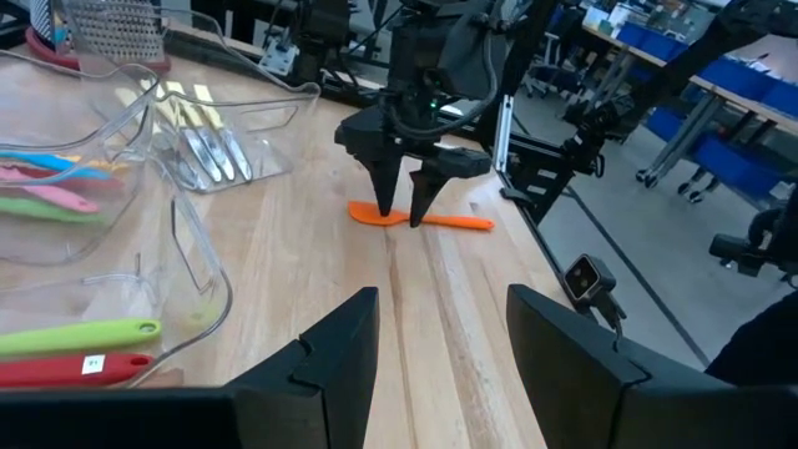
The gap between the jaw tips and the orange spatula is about 37.9 cm.
